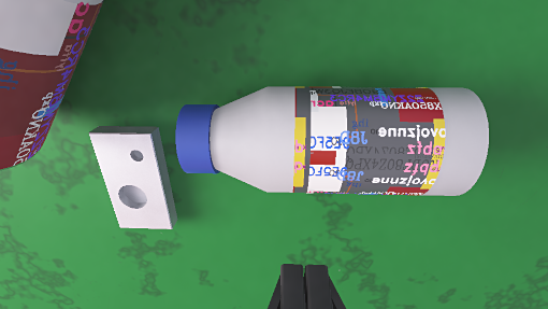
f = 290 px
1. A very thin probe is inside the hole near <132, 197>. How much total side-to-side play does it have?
16 mm
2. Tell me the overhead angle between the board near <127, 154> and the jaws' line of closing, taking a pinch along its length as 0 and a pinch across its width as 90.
89 deg
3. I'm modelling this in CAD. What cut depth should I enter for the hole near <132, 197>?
5 mm
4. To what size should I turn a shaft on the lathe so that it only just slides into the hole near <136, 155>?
7 mm
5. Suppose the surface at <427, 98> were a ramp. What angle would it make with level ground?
71 deg
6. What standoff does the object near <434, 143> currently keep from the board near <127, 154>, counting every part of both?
23 mm
